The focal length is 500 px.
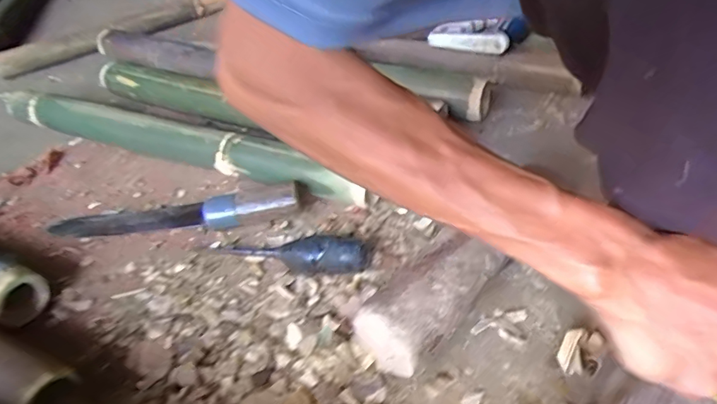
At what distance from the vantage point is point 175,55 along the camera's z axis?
0.80 metres

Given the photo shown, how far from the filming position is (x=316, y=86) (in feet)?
0.84

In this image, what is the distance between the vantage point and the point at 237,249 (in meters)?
0.54

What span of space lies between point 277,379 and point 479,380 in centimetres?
16.9

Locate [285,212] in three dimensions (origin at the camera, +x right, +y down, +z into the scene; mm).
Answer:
(-80, 11, 542)

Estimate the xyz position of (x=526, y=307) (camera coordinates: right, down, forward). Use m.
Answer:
(0.154, 0.097, 0.456)

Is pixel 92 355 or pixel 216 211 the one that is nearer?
pixel 92 355

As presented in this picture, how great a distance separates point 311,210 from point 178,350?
0.21 metres

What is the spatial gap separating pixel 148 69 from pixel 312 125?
2.181 ft

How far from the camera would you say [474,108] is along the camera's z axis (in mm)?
665

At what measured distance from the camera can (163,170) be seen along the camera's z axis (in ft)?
2.22

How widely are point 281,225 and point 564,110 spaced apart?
0.41m

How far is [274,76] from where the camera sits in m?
0.27

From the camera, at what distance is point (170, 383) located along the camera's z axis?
420 mm

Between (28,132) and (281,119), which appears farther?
(28,132)

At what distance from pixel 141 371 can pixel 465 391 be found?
0.28 m

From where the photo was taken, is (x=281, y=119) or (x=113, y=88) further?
(x=113, y=88)

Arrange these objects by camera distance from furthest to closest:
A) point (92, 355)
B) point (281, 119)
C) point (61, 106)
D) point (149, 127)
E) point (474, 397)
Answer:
point (61, 106) > point (149, 127) > point (92, 355) > point (474, 397) > point (281, 119)

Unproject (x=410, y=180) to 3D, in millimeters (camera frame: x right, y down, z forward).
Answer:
(28, -11, 264)

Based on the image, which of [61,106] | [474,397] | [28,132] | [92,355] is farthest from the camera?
[28,132]

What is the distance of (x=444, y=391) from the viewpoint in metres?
0.40

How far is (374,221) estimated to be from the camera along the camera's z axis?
1.824 feet

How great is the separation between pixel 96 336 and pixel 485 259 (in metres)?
0.37
